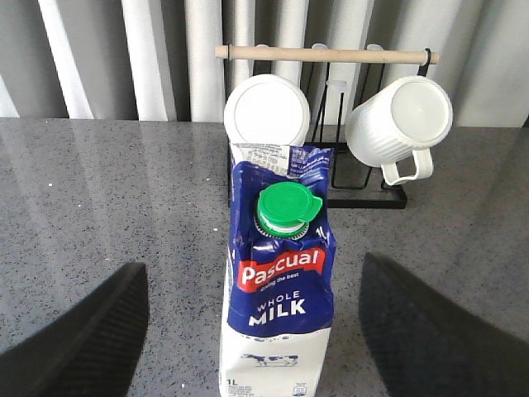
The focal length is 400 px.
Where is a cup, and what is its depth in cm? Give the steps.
Pixel: (407, 119)
Endpoints: (363, 162), (450, 102)
Span in the image = √((450 − 363)² + (162 − 102)²) = 106 px
Real span ≈ 11.2 cm
Distance from the camera = focal length × real span / span in the image = 400 × 11.2 / 106 = 42.3 cm
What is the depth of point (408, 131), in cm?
40.1
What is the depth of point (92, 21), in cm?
54.9
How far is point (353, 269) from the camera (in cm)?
42.9
